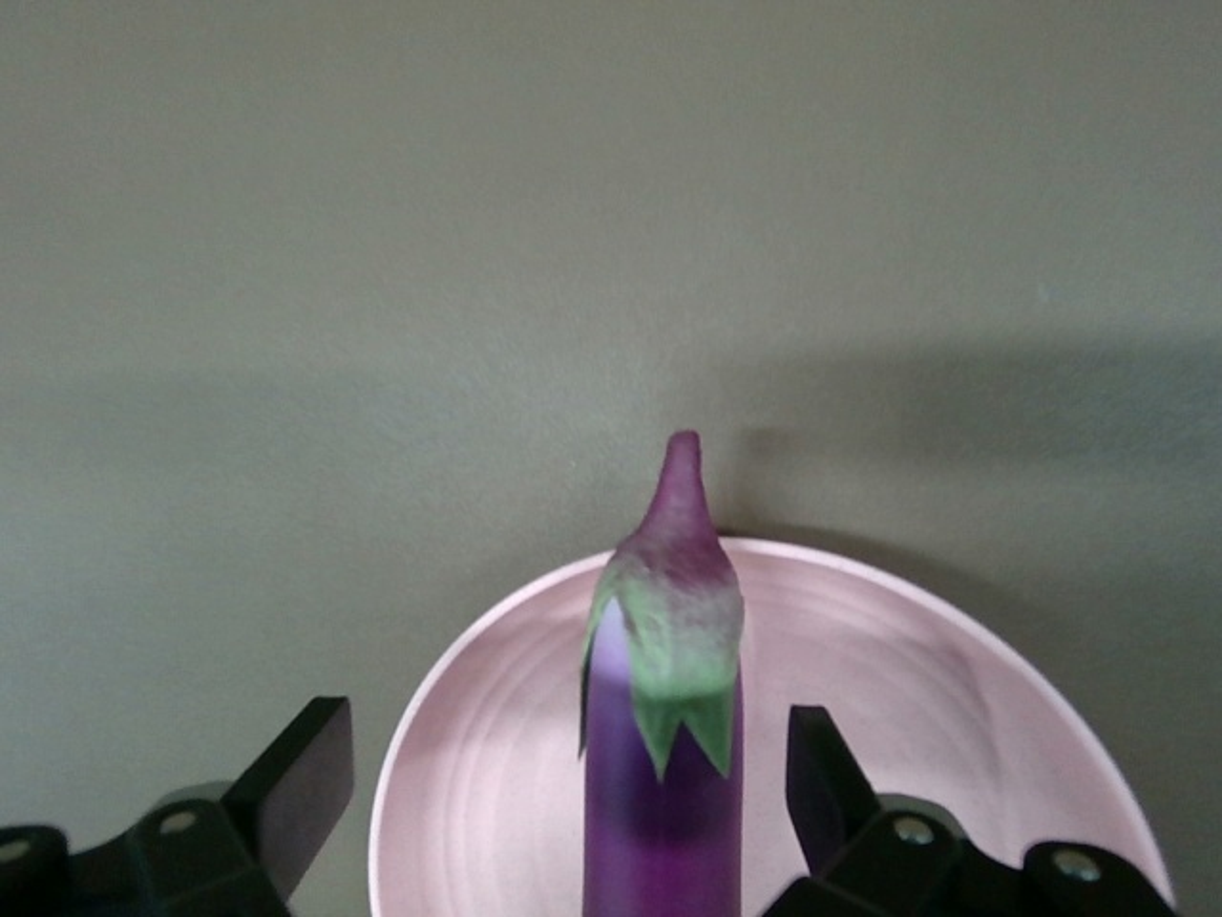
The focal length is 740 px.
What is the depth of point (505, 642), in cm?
20.4
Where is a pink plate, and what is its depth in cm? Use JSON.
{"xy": [948, 721], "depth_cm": 18.8}
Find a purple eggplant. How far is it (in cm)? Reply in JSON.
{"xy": [659, 667], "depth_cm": 15.5}
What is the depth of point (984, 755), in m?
0.186
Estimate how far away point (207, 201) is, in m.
0.240
